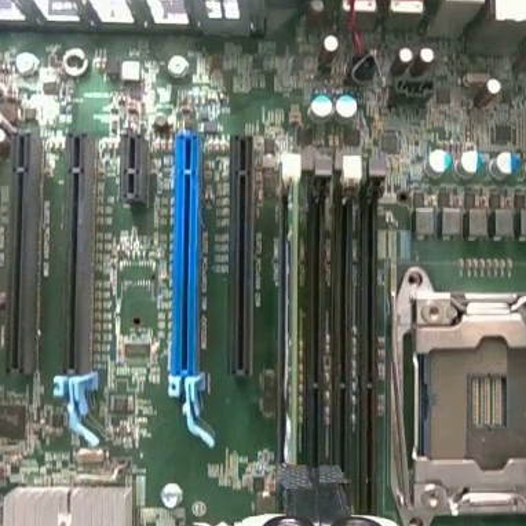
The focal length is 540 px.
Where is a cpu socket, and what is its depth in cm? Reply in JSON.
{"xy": [489, 405], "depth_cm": 21.1}
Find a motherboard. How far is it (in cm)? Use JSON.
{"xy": [150, 289], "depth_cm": 21.0}
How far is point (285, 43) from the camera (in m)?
0.216
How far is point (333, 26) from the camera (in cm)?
21.6
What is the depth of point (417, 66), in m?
0.211
